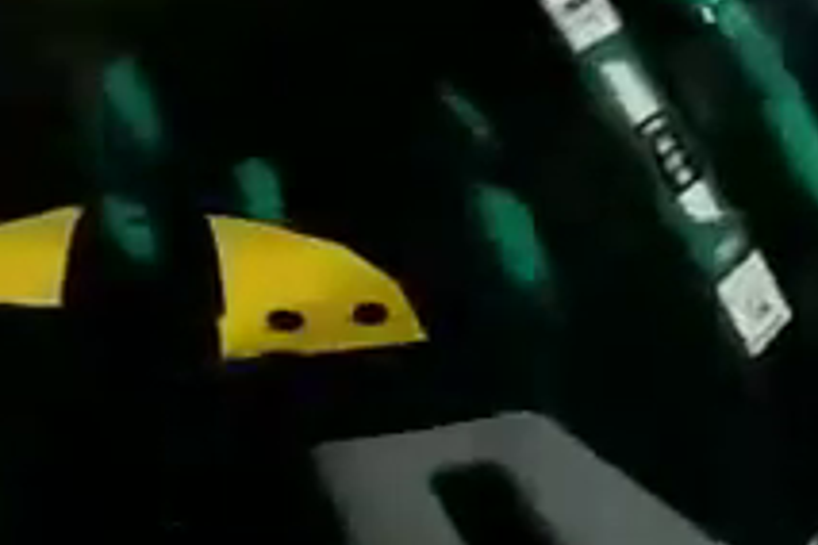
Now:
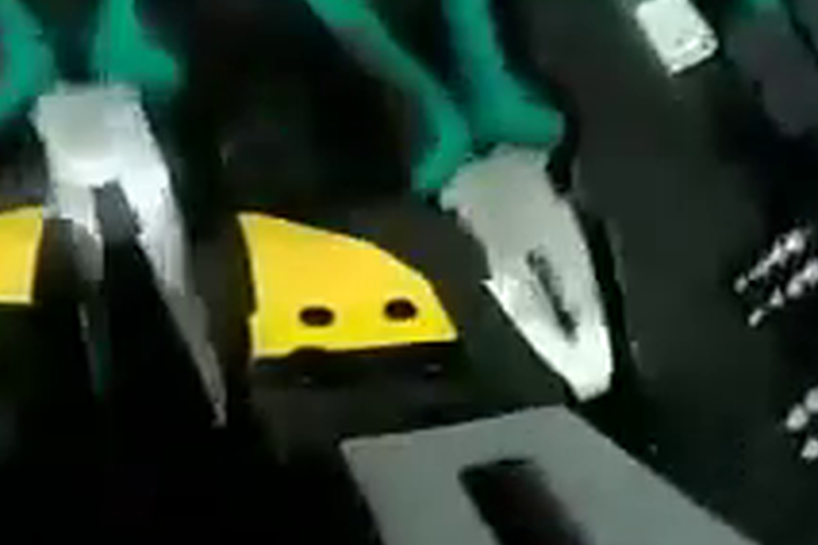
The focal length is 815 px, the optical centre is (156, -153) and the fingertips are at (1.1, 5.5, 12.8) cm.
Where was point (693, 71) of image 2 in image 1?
[771, 347]
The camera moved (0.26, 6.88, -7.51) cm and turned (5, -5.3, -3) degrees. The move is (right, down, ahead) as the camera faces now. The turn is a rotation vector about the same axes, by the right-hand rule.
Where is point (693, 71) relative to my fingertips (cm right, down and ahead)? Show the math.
In image 1: (771, 347)
Lens distortion: too large to triangulate
Depth ~ 16.5 cm
Right of the camera ~ 13.4 cm
Down from the camera ~ 5.6 cm
Offset = (right, down, depth) - fingertips = (13.4, 5.6, 16.5) - (1.1, 5.5, 12.8) = (12.3, 0.1, 3.7) cm
Between the fingers? no
